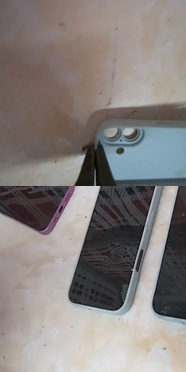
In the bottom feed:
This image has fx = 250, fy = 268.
> Would you say the point at (87, 357) is behind the point at (61, 192), depth-wise, from the camera's view? Format: JSON
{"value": false}
> Find the distance between the point at (35, 369) and the camera. Report lengths in mm. Format: JSON
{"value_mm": 276}
> From where this photo was taken, how far away is the point at (146, 324)? Report lengths in mm. Format: JSON
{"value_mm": 219}
> Which has the larger distance to the camera, the point at (78, 325) or the point at (12, 246)? Format: JSON
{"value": "point at (12, 246)"}
> How far off is the point at (63, 326) from whoever took this picture? Report lengths in mm. Format: JSON
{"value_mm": 275}
> The point at (63, 326) is how far from the point at (146, 324)? Report lengths in mm. Format: JSON
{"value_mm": 95}
> In the actual world, the point at (87, 357) is how far from the point at (78, 325)? Report lengths in mm. Format: JSON
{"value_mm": 34}
